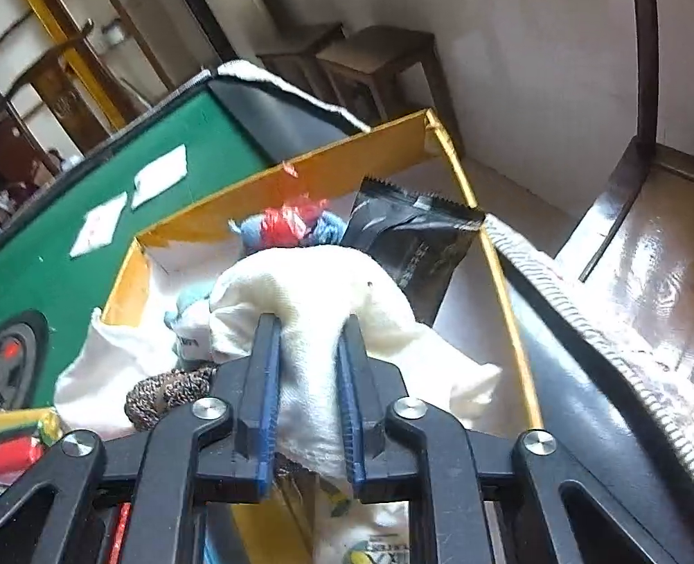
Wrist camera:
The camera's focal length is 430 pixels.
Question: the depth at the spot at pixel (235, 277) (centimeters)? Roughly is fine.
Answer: 12 cm.

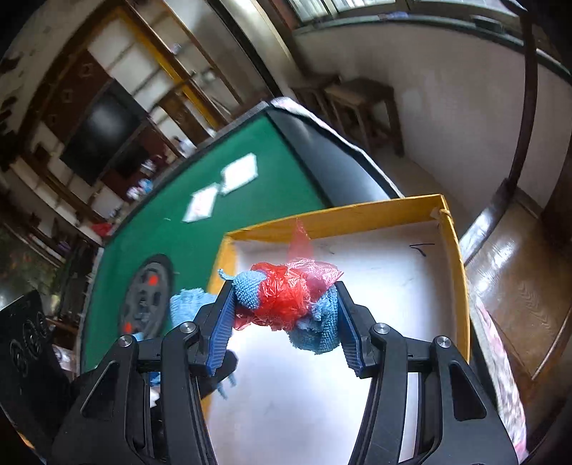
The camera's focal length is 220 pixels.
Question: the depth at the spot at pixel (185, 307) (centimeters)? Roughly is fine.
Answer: 12 cm.

